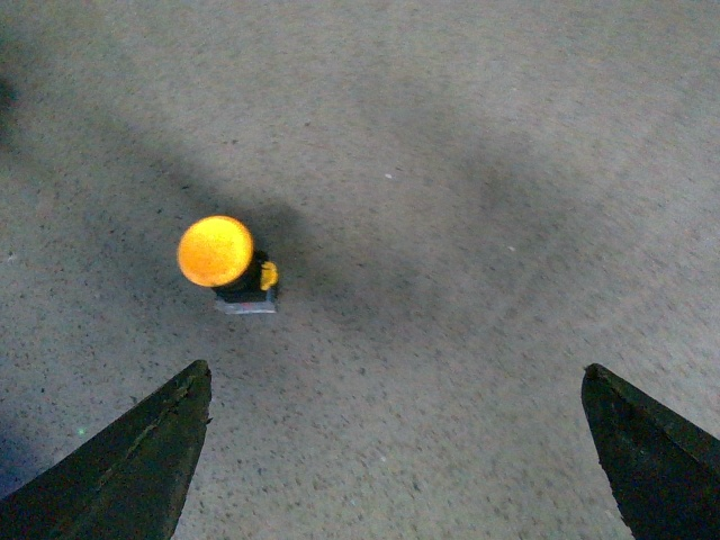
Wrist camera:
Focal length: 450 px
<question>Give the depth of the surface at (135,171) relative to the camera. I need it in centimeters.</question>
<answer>33.4</answer>
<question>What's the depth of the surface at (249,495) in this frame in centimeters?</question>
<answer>24.7</answer>
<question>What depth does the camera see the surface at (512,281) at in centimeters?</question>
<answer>28.7</answer>
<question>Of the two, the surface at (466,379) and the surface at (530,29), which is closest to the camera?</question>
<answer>surface at (466,379)</answer>
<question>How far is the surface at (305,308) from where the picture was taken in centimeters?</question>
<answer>28.7</answer>
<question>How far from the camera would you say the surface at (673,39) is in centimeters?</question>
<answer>35.8</answer>
